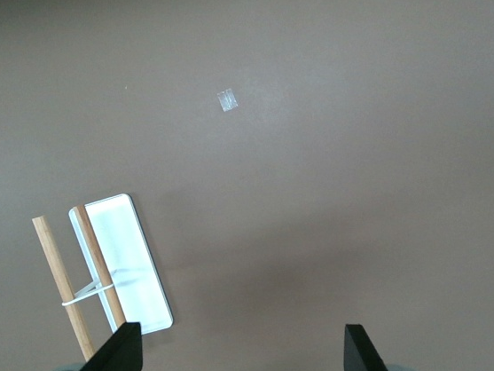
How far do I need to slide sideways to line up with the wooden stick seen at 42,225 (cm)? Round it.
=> left 25 centimeters
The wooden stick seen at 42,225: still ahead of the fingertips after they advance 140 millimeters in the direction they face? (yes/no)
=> yes
